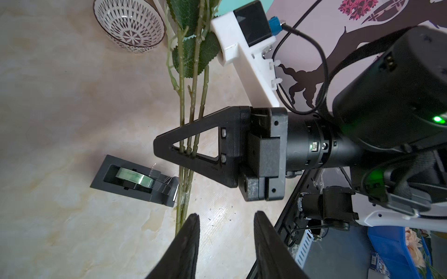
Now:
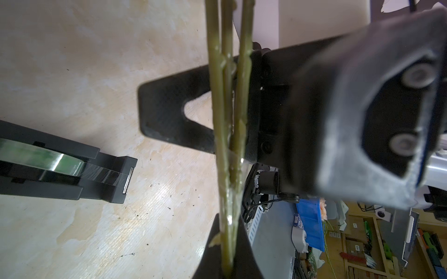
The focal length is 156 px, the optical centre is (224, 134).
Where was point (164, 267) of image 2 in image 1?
[206, 267]
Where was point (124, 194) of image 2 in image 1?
[174, 201]
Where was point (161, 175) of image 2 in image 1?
[203, 192]
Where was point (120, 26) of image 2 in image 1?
[175, 93]
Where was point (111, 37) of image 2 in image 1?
[170, 102]
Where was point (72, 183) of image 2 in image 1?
[148, 192]
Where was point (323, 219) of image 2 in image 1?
[418, 265]
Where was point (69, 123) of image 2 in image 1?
[148, 157]
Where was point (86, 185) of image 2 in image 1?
[154, 193]
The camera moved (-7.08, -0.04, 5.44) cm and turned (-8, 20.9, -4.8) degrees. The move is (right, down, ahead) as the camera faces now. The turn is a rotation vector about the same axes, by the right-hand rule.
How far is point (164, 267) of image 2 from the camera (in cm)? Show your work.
Same point in image 1: (206, 267)
Lens distortion: small, but non-square pixels can throw off triangulation
Estimated depth ≈ 23.6 cm
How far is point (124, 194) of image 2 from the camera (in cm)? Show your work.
Same point in image 1: (174, 201)
Lens distortion: small
Without the rotation = (174, 201) rotated by (8, -20.9, 4.8) degrees = (98, 180)
Parallax in x = 98 - 124 = -26 px
Pixels from centre = 98 - 224 = -126 px
Depth = (focal length · move right - pixels from centre · move ahead) / parallax = (156 · (-7.08) - (-126) · 5.44) / (-26) = (-1104.48 - (-685.44)) / (-26) = -419.04 / (-26) = 16.1 cm
